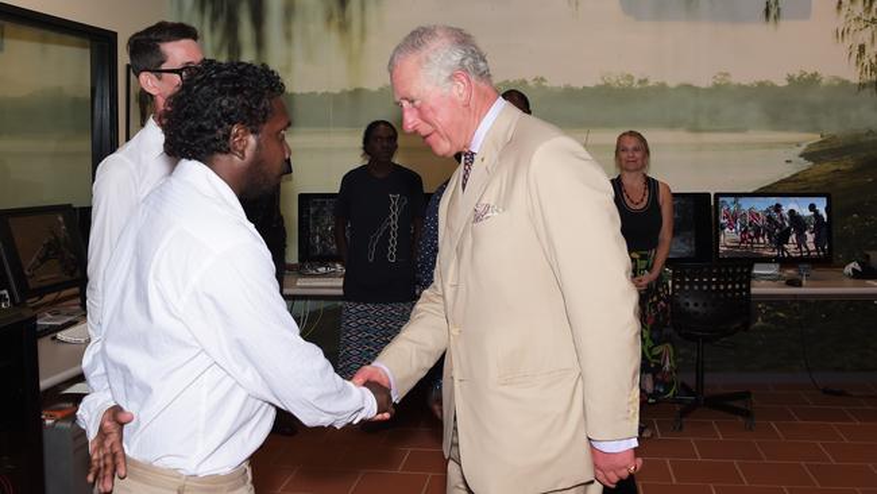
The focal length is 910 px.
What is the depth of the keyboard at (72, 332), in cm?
385.7
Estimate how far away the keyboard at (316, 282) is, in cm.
569.5
